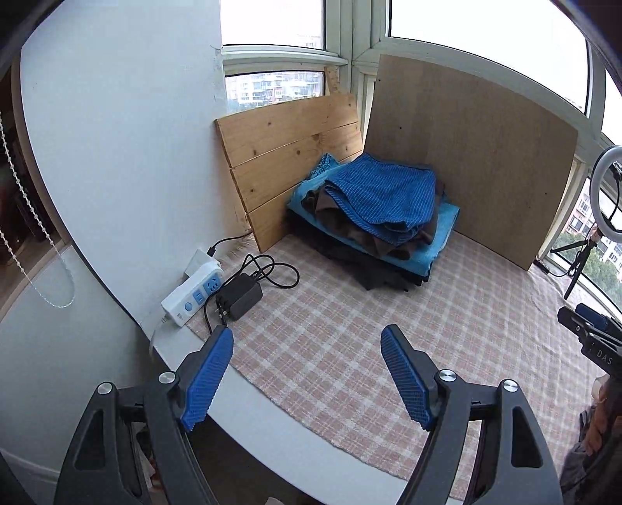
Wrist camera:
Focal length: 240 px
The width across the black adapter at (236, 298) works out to 6.9 centimeters.
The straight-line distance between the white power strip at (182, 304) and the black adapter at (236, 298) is 9.0 centimeters.
